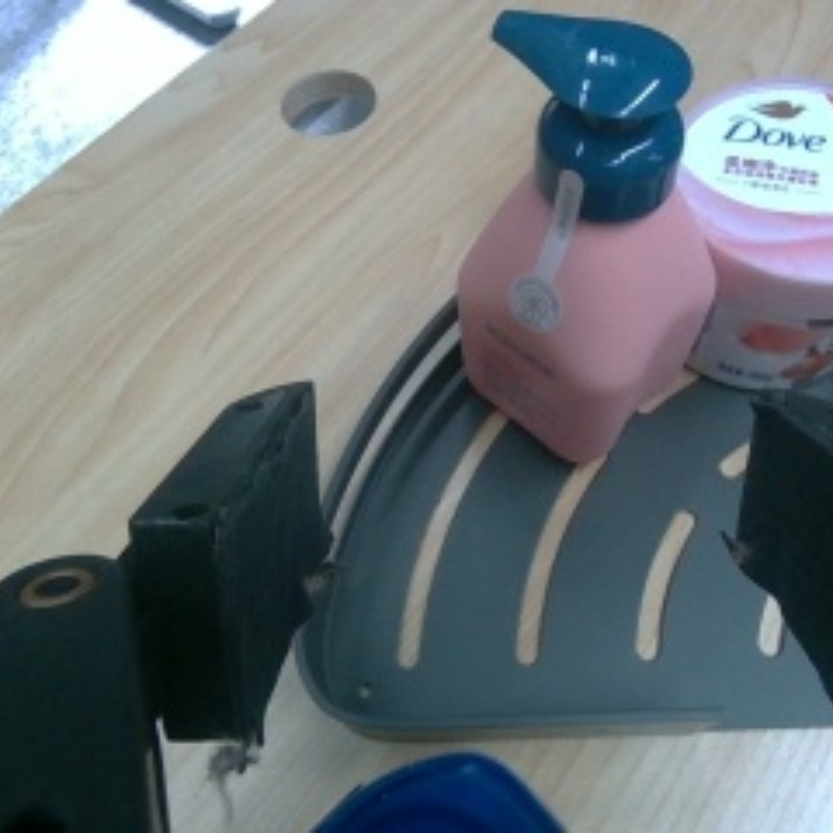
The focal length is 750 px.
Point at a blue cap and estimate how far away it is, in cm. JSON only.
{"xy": [609, 67], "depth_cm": 17.3}
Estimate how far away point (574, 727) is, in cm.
23.2
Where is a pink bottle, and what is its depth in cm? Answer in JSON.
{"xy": [584, 268], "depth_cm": 20.8}
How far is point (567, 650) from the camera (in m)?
0.255
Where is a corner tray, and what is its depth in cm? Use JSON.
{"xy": [539, 602], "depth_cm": 26.3}
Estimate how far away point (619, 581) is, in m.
0.265
